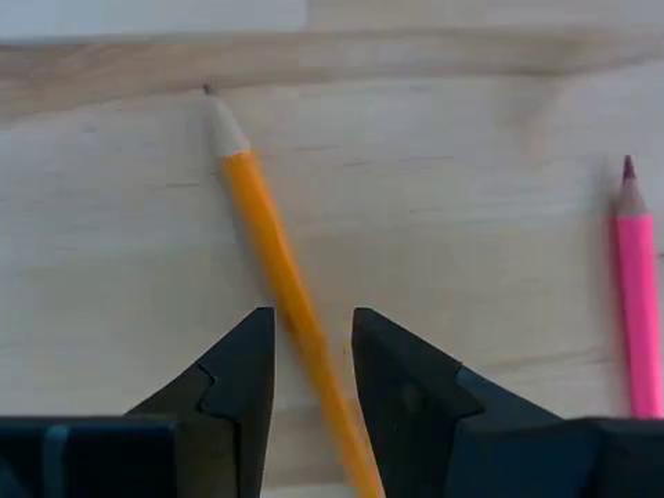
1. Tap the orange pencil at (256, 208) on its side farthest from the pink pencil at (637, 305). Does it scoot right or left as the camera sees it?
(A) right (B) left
A
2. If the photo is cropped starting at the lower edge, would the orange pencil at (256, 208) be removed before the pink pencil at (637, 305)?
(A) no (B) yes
A
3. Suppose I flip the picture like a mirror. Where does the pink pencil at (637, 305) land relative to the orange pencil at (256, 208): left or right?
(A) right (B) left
B
